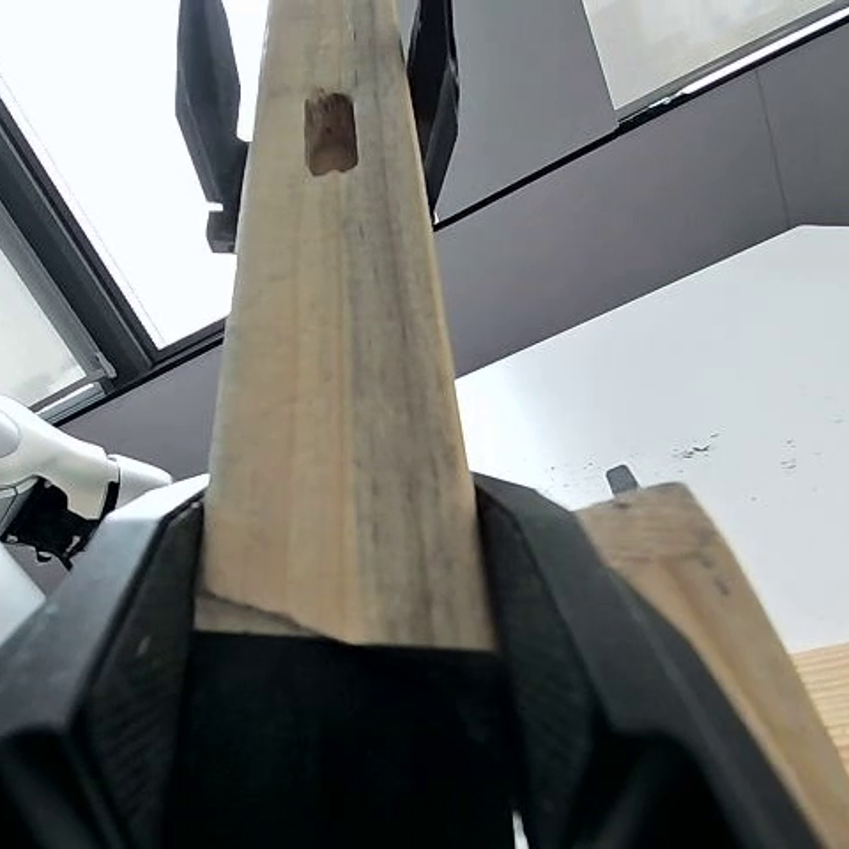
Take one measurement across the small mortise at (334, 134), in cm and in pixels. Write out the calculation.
Real size ≈ 1.2 cm
Edge pixels: (305, 134), (356, 134)
Apparent size = 356 - 305 = 51 px
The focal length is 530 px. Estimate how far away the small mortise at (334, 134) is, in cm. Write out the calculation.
Depth = focal length · real size / apparent size = 530 · 1.2 / 51 = 12.5 cm
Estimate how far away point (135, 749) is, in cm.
6.4
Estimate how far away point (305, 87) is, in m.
0.127
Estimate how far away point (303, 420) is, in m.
0.091
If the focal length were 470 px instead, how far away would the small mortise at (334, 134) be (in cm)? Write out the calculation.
Depth = focal length · real size / apparent size = 470 · 1.2 / 51 = 11.1 cm
